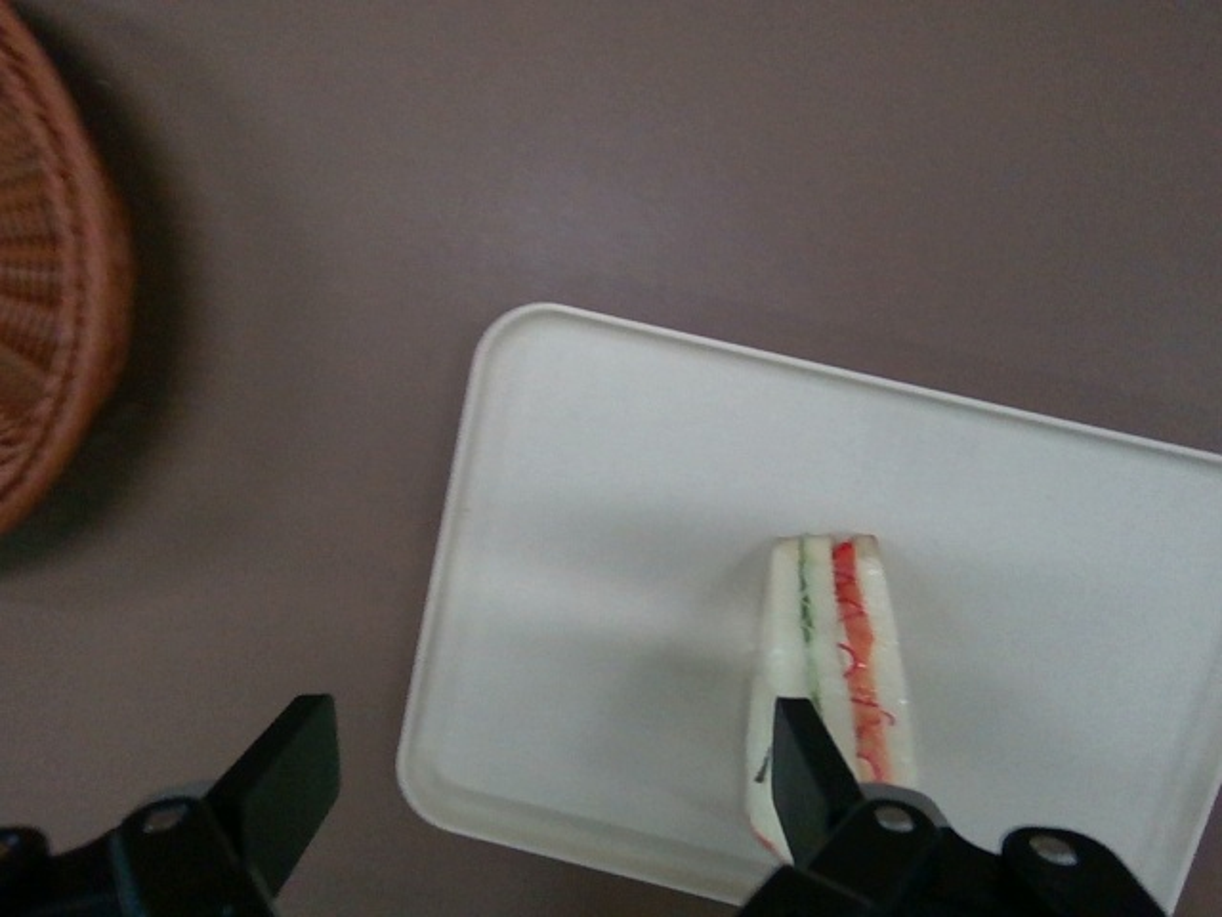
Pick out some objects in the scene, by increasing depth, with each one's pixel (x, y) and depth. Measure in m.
- brown wicker basket: [65, 262], 0.296 m
- sandwich: [829, 631], 0.311 m
- white tray: [619, 493], 0.350 m

